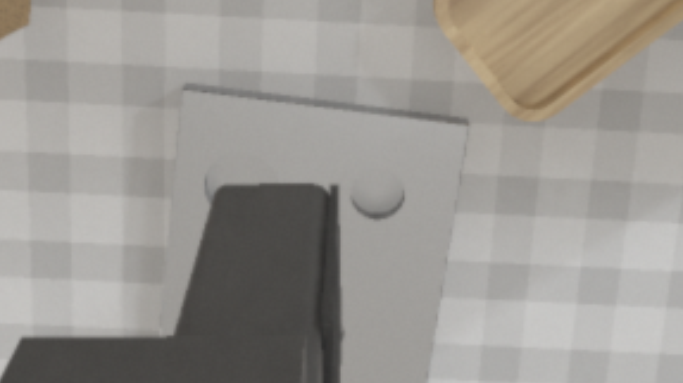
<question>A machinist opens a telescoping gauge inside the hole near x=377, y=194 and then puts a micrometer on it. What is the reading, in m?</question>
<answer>0.018</answer>
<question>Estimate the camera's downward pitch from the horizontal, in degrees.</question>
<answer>71</answer>
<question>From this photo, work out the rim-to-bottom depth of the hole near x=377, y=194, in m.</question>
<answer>0.006</answer>
